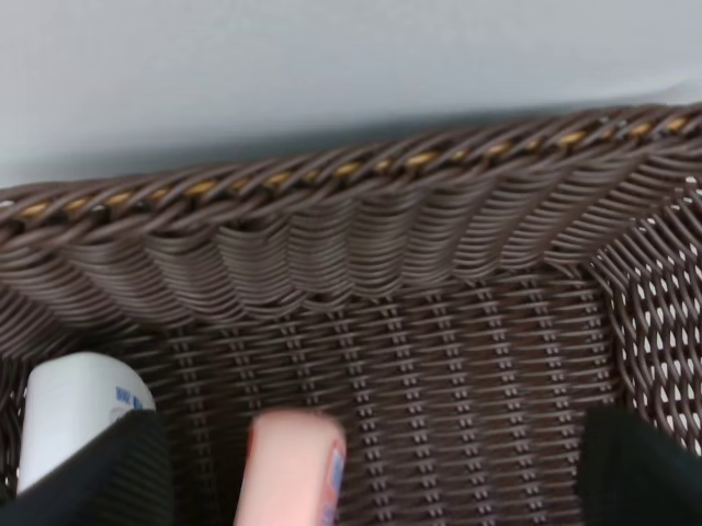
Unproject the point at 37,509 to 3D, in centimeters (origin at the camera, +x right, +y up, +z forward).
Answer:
(-4.1, -3.1, 8.6)

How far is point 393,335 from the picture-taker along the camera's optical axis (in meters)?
0.27

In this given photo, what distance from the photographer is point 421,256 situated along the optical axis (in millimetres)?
252

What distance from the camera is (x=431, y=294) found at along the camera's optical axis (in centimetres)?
27.2

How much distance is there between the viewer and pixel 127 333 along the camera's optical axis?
25.2 centimetres

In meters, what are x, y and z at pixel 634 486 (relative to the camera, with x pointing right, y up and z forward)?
(0.042, -0.033, 0.103)

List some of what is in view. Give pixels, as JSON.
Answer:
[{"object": "tube", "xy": [294, 466]}, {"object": "bottle", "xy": [71, 411]}]

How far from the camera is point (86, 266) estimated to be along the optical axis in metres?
0.21

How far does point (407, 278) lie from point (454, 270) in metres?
0.02

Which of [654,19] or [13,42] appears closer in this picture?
[13,42]

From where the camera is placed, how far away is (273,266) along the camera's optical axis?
0.24 meters

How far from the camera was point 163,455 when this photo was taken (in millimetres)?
118

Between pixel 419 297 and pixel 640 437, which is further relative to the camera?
pixel 419 297

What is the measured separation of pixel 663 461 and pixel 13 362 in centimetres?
21.9

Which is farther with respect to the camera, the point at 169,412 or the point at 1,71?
the point at 169,412

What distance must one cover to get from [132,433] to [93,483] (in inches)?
0.60

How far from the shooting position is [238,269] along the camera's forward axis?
23.6 centimetres
